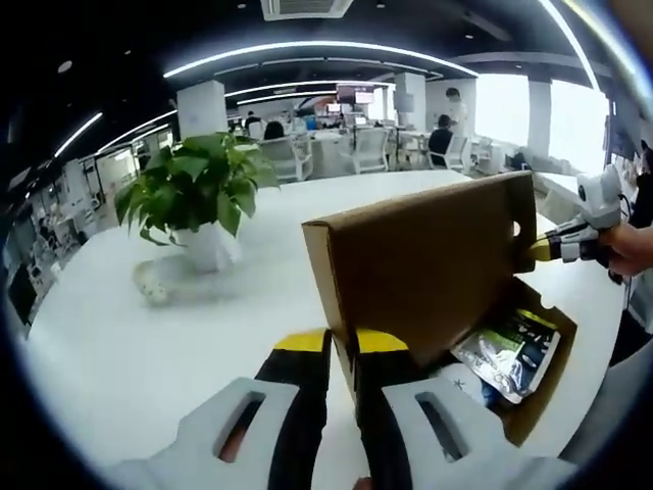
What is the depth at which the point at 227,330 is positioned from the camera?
30.6 centimetres

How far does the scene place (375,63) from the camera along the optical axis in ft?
14.124

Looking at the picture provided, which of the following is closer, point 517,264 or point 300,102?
point 517,264

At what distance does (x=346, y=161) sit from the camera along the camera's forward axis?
2.632 metres

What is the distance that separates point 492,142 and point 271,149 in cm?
455.6

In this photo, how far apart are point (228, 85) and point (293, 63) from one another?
186.6cm

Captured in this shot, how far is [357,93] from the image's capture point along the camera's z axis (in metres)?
2.855

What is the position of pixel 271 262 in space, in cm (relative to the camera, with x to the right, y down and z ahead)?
(-14.1, 5.7, 46.2)

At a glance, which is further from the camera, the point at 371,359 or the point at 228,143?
the point at 228,143

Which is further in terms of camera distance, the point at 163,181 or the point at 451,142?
the point at 451,142

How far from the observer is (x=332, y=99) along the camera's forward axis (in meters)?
5.301

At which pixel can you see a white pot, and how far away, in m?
(207, 250), 0.404 m

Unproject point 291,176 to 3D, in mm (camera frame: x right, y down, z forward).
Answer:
(-509, -695, 2377)

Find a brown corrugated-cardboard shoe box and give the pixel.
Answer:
(531, 393)

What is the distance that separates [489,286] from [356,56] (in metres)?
5.823

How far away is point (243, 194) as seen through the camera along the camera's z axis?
0.385 meters

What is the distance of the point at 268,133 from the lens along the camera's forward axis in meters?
2.151

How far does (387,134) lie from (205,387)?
2860 mm

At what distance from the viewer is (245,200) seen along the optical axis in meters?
0.380
